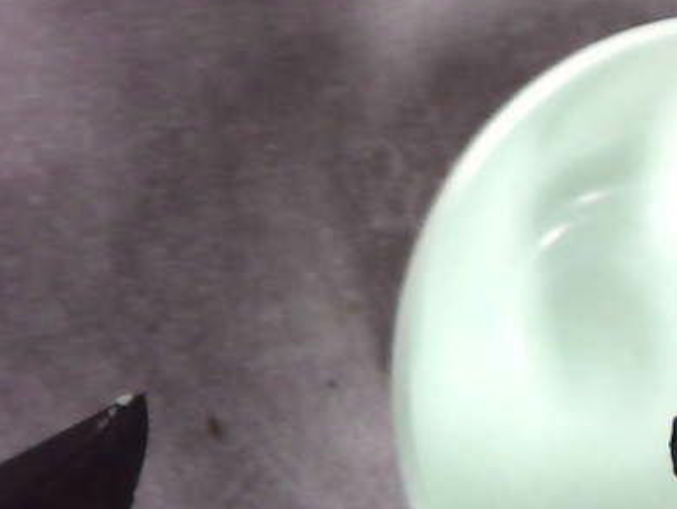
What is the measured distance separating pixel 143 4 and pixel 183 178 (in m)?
0.04

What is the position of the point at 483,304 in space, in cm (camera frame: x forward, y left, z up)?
(18.6, -3.5, -1.2)

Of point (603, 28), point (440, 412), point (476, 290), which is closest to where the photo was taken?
point (440, 412)

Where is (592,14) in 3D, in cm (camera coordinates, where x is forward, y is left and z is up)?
(20.8, -6.8, 6.5)

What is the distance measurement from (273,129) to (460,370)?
2.94 inches

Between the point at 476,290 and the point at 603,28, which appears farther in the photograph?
the point at 603,28

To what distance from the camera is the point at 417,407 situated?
0.475 feet

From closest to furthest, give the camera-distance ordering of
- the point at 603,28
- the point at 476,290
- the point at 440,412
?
the point at 440,412 < the point at 476,290 < the point at 603,28

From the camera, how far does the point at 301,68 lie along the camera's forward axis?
19.9cm

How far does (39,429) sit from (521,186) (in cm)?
12.2

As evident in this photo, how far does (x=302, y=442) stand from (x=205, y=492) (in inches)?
0.98

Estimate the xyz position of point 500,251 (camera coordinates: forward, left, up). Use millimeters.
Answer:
(184, -38, 1)

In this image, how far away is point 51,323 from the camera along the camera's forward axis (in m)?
0.19

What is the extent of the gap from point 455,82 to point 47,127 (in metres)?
0.10

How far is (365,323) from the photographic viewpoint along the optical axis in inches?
7.71

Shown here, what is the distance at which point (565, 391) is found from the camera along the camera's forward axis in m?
0.20

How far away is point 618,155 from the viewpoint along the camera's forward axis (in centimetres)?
18.3

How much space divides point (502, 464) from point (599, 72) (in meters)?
0.09

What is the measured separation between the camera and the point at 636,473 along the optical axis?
19.4 centimetres

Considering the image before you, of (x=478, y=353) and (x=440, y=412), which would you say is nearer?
(x=440, y=412)

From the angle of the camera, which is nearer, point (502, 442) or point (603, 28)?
point (502, 442)

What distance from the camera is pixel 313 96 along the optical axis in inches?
7.83

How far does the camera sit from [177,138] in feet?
0.64
